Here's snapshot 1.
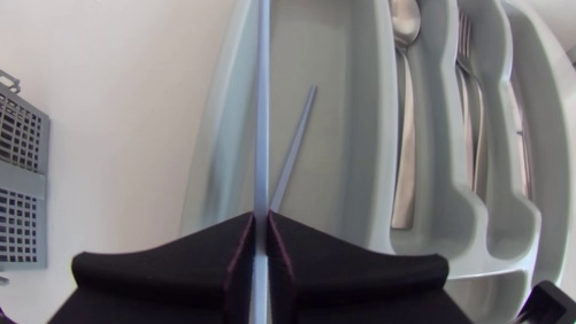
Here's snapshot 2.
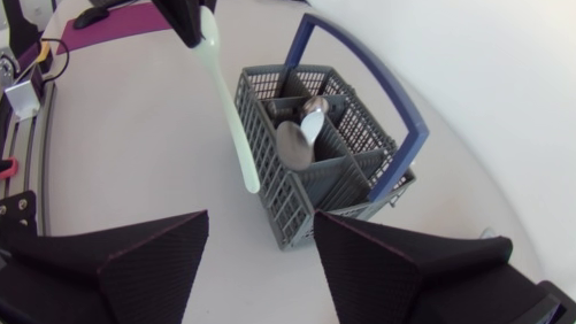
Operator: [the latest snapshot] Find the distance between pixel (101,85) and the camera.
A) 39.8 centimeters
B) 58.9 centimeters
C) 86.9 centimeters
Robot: A
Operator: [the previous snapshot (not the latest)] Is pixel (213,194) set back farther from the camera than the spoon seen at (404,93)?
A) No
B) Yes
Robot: A
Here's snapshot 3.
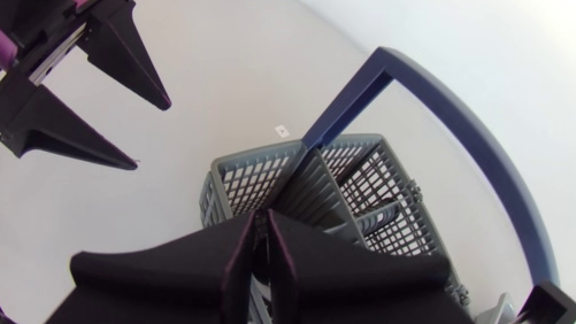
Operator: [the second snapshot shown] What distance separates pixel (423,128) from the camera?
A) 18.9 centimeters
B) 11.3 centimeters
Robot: A
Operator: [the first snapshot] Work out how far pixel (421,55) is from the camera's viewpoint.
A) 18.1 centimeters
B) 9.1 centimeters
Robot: A
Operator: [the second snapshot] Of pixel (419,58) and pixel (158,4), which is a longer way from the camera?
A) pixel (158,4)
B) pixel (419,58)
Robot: B
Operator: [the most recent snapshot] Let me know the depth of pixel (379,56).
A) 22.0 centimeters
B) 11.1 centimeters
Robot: B
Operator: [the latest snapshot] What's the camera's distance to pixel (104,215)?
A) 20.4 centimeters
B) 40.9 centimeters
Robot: A
